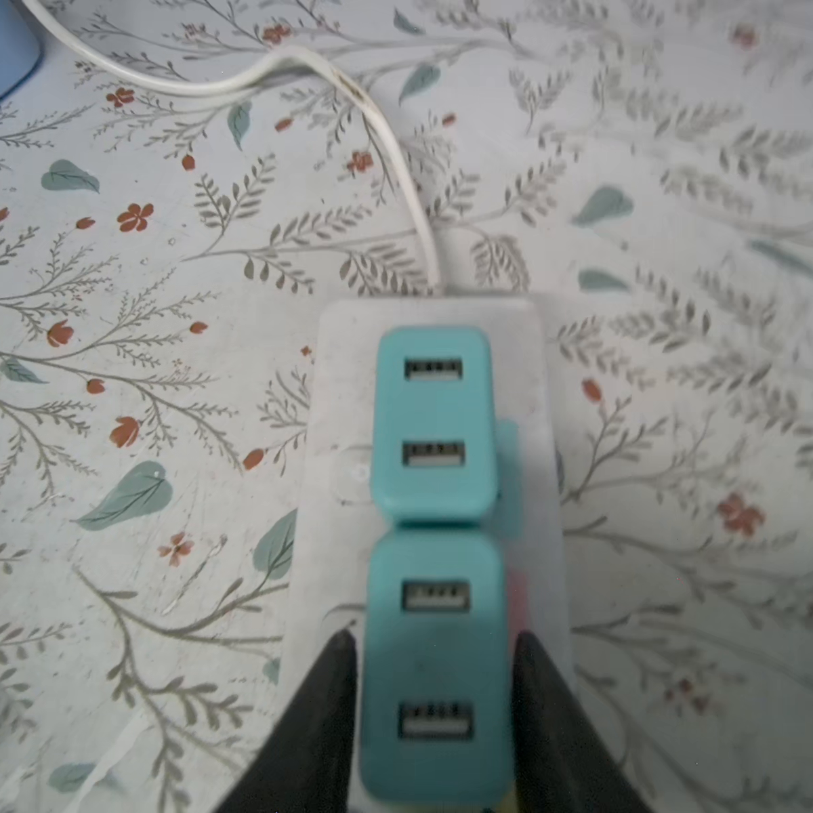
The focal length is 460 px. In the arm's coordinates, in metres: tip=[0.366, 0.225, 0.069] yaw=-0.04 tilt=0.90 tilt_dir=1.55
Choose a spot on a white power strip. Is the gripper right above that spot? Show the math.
White power strip: at (331, 422)
Spot straight below the gripper: (428, 655)
Gap right in the image ≈ -0.032 m
Gap up in the image ≈ 0.061 m
Image right, in the arm's axes = (cos(yaw), sin(yaw)) = (cos(-0.04), sin(-0.04)) = (0.999, -0.040)
Image up, in the arm's axes = (-sin(yaw), cos(yaw)) = (0.040, 0.999)
Move = gap right × image right + gap up × image up = -0.032 × (0.999, -0.040) + 0.061 × (0.040, 0.999) = (-0.030, 0.062) m
Target = tip + move = (0.366, 0.225) + (-0.030, 0.062) = (0.336, 0.287) m
Length of the move = √((-0.030)² + 0.062²) = 0.069 m
Lined up (within 0.02 m)? 0.069 ≥ 0.02, so no
